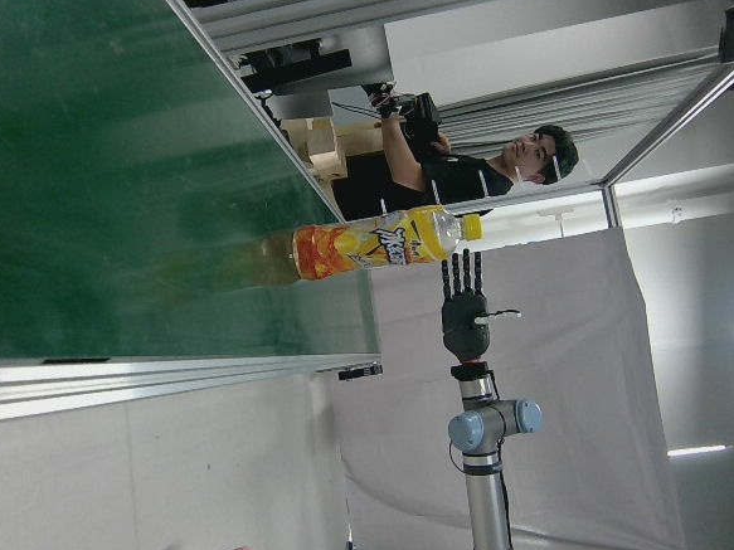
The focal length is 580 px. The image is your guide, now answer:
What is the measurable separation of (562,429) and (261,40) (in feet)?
4.620

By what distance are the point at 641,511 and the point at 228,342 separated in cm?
159.9

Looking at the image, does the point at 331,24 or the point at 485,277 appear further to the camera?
the point at 485,277

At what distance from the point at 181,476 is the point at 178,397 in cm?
10.2

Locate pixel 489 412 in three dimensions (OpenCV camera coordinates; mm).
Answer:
(268, 302, 1284)

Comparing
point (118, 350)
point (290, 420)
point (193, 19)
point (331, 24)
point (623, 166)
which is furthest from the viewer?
point (623, 166)

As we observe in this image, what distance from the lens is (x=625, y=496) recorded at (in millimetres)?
1632

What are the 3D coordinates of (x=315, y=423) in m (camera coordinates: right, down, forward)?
(-0.136, 0.391, 1.528)

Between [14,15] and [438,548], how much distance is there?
1.729 meters

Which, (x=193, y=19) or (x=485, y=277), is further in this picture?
(x=485, y=277)

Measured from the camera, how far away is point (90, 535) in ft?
1.813

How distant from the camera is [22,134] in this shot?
21.4 cm

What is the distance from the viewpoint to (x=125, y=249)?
0.924ft

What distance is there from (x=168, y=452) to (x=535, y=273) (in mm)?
1314

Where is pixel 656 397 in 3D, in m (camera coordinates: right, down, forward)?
(0.822, 0.347, 1.665)

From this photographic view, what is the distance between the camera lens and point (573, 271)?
5.766 feet

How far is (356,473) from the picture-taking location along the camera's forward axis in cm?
174.2

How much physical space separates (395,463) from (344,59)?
3.746 ft

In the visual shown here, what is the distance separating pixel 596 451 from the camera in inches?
65.37

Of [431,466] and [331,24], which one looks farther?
[431,466]

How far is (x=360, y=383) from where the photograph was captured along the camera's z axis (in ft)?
5.853

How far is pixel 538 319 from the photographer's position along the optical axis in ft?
5.734

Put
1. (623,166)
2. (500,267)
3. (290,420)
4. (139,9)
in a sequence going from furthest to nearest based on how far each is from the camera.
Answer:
(500,267) → (623,166) → (290,420) → (139,9)
